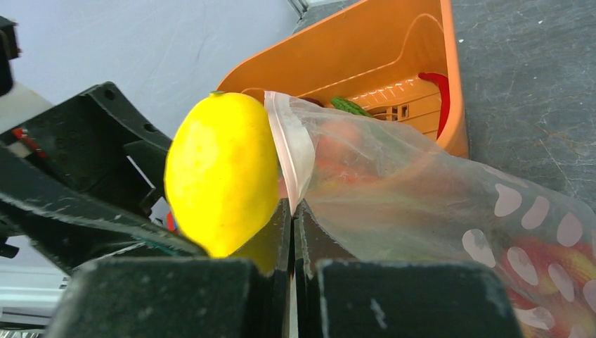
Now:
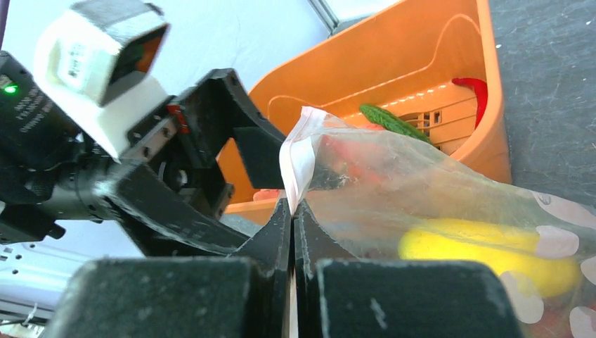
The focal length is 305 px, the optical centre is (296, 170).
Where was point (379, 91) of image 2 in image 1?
[349, 84]
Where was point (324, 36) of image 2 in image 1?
[293, 20]
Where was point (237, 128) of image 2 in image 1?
moved
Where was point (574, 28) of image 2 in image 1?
[527, 27]
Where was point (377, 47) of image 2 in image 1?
[347, 41]
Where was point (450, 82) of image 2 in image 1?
[416, 77]
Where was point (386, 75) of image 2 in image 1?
[356, 69]
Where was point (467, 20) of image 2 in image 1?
[432, 19]
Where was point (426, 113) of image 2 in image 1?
[394, 106]
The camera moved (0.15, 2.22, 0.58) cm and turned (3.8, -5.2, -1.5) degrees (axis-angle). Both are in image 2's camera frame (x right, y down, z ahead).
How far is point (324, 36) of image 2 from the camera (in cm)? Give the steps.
Same point in image 1: (293, 20)
Lens distortion: small
Corrected for the turn = (293, 20) rotated by (-3.8, 5.2, 1.5) degrees = (324, 44)
Parallax in y = 44 - 36 = 8 px, too small to triangulate
Depth by eye ≈ 91.6 cm
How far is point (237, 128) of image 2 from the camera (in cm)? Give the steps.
Same point in image 1: it moved, so can't triangulate
Depth by eye ≈ 22.7 cm
